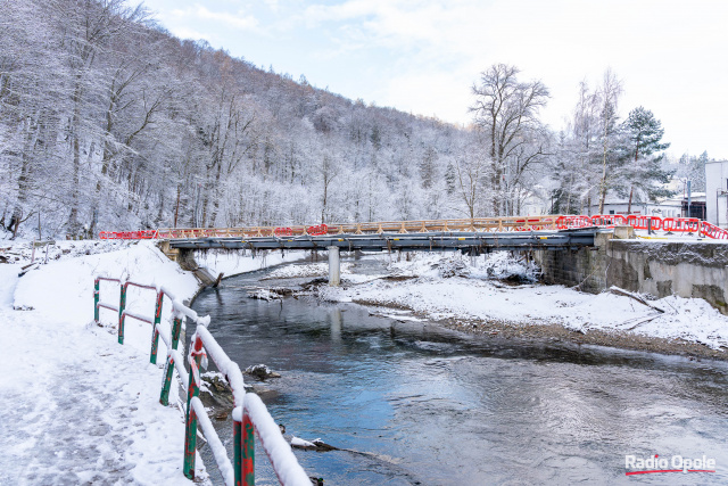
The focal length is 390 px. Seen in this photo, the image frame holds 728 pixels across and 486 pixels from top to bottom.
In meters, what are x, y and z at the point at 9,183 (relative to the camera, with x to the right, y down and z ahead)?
(-17.08, -2.85, 18.80)

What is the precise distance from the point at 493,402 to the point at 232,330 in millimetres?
11513

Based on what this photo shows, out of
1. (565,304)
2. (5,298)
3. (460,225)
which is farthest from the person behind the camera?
(460,225)

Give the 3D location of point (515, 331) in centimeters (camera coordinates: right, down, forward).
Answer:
(640, 374, 1642)

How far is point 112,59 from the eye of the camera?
30.0 meters

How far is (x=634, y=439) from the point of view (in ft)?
24.2

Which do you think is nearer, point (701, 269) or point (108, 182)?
point (701, 269)

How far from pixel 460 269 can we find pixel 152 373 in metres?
27.3

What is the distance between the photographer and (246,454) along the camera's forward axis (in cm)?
180

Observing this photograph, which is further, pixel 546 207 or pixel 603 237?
pixel 546 207

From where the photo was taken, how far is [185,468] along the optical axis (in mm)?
3084

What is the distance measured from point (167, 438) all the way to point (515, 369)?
10440 millimetres

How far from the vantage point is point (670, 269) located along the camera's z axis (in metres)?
16.0

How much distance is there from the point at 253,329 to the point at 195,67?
188 ft

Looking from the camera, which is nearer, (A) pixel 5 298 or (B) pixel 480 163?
(A) pixel 5 298

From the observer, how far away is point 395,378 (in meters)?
10.9

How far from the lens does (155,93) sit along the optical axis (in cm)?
3275

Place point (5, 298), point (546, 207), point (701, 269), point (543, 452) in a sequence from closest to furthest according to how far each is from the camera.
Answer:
point (543, 452) → point (5, 298) → point (701, 269) → point (546, 207)

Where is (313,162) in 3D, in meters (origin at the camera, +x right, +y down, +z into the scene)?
(-8.52, -13.60, 65.62)

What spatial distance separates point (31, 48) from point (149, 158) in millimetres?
18542

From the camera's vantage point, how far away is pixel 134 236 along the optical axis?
3250 centimetres

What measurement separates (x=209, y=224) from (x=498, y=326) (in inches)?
1569

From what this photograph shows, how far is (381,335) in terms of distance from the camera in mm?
16312
